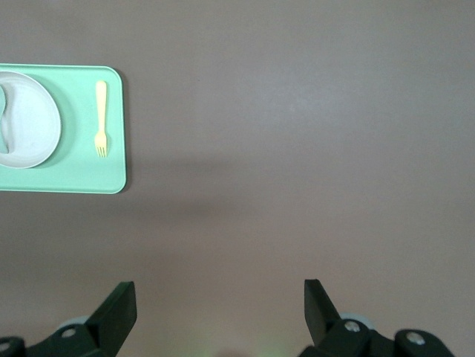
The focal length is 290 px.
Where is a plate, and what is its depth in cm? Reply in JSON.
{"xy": [30, 123], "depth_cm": 60.3}
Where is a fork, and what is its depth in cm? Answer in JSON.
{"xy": [101, 120], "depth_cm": 60.0}
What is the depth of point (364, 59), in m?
0.569
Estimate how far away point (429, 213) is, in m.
0.622
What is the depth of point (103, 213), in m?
0.642
